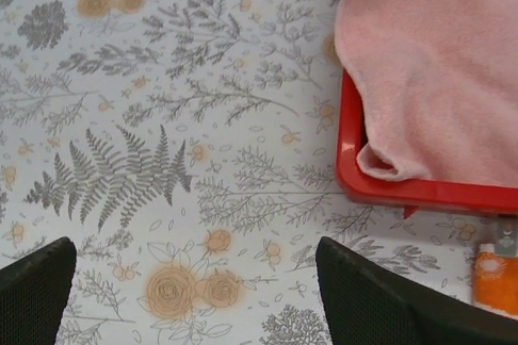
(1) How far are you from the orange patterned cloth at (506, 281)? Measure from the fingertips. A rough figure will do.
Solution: Approx. 25 cm
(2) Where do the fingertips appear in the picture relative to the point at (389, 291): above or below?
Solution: Above
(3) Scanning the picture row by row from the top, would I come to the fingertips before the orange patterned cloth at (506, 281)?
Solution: Yes
